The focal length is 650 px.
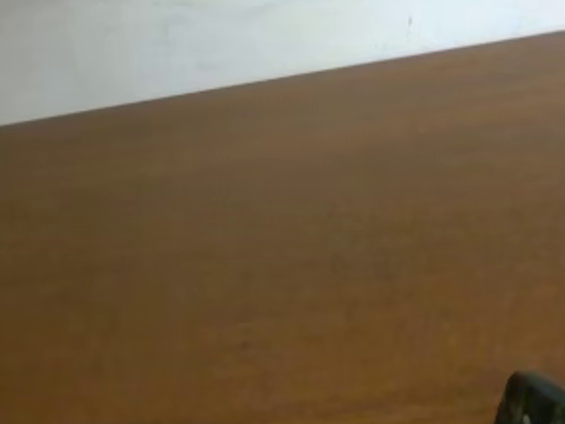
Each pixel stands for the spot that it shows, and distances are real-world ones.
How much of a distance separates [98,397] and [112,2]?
1.236 feet

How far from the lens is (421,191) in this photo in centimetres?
43.3

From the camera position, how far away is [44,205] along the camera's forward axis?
1.579ft

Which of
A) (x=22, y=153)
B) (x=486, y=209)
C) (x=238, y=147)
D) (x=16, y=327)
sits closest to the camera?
(x=16, y=327)

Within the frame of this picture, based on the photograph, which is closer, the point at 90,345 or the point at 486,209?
the point at 90,345

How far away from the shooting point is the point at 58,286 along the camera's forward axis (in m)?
0.396

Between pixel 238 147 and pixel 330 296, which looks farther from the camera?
pixel 238 147

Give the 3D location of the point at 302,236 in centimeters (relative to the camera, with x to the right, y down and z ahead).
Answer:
(1.1, 1.5, 40.9)

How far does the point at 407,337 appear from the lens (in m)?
0.331

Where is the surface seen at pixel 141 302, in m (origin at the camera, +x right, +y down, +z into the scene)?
(-0.083, 0.053, 0.375)

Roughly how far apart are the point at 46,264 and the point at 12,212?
8.4 cm

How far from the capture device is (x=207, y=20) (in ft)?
1.898

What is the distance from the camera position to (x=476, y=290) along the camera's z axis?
352 millimetres

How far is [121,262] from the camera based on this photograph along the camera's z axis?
1.344 ft

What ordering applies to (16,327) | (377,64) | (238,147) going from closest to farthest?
1. (16,327)
2. (238,147)
3. (377,64)

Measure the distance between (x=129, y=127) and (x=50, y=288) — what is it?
21.6 centimetres

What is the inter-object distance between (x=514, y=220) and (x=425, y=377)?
0.132 metres

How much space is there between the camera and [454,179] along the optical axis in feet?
1.439

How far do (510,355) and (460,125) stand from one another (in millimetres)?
222

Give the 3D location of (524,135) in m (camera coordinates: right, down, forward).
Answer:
(0.167, -0.054, 0.471)

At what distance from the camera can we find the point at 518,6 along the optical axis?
0.597 meters

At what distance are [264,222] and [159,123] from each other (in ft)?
0.641

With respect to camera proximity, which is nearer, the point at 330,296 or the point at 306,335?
the point at 306,335
